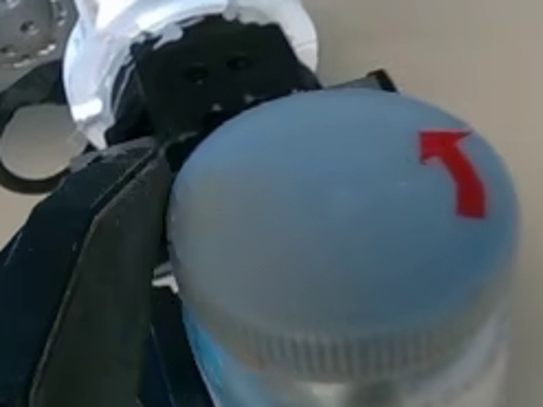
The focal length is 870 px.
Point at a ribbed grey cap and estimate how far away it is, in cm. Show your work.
Position in the image: (335, 258)
Edge pixels: (170, 234), (517, 234)
Apparent size = 517 − 170 = 347 px
True size ≈ 5.0 cm
Depth = focal length × true size / apparent size = 870 × 5.0 / 347 = 12.5 cm
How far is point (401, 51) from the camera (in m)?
0.456
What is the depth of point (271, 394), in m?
0.122
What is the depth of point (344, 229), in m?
0.121
